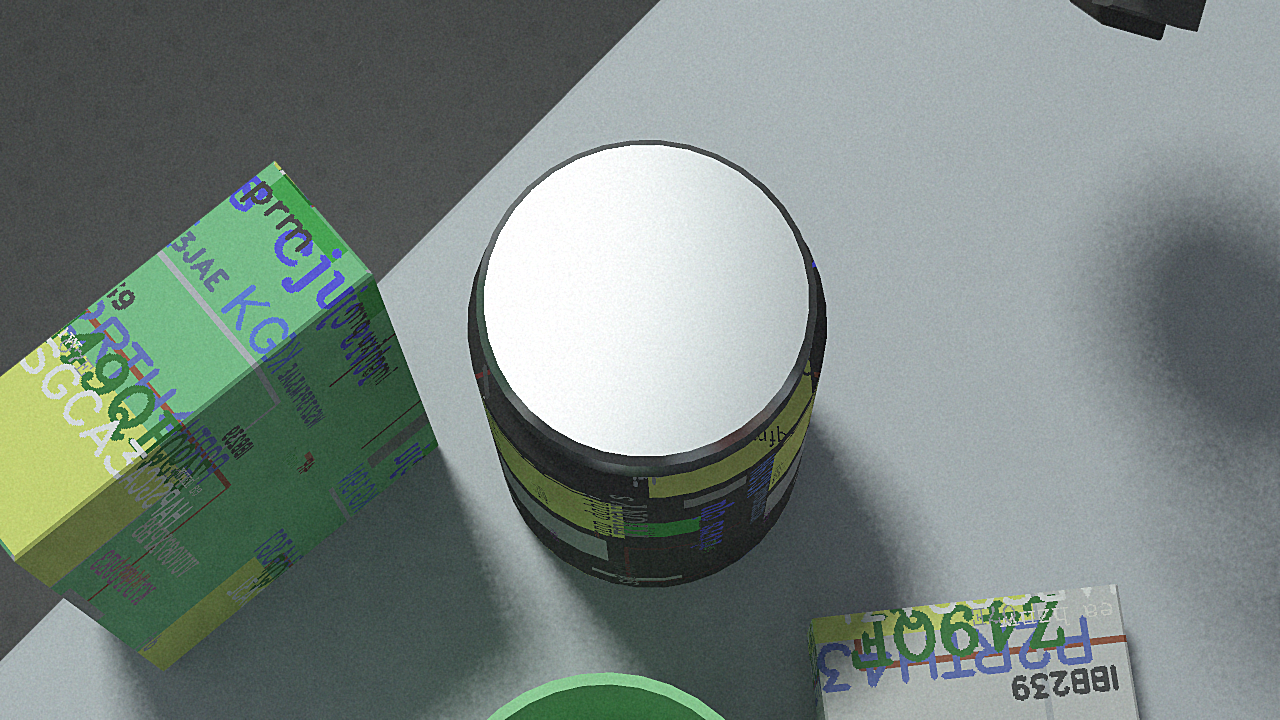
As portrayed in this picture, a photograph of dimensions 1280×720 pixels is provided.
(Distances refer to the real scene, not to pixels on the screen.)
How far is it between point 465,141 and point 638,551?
0.888 m

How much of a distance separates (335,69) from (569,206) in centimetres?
96.8

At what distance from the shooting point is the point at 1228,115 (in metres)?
0.754

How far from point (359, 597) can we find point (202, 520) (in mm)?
102

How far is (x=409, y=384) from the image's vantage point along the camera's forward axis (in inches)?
25.91

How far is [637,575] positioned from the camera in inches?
27.33

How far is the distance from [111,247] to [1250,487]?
93.0cm

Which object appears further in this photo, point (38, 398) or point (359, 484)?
point (359, 484)

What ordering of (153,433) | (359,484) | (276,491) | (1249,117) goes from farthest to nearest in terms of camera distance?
1. (1249,117)
2. (359,484)
3. (276,491)
4. (153,433)

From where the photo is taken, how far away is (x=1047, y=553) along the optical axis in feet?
2.362

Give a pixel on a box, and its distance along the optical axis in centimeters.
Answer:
(206, 422), 56.7 centimeters

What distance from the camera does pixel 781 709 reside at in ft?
2.327

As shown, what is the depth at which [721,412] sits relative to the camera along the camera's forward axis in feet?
1.903

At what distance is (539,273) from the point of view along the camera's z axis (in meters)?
0.589

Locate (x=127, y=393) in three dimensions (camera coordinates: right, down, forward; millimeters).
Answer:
(-113, 7, 560)

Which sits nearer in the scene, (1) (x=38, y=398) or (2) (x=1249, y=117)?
(1) (x=38, y=398)

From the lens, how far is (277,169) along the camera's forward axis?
57.3cm

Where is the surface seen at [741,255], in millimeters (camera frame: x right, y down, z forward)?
(24, -24, 590)
